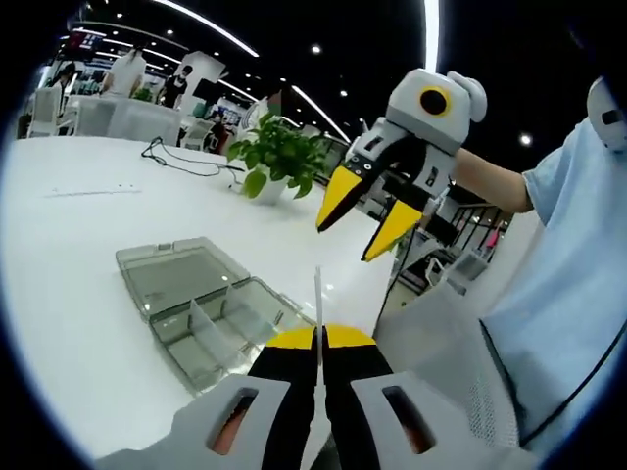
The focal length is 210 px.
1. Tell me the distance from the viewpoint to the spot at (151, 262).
19.6 centimetres
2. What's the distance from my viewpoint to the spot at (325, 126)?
522.5 centimetres
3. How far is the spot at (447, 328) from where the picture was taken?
24.1 centimetres
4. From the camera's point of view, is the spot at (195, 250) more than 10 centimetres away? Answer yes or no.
Yes
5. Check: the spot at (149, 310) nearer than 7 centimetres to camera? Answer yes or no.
No
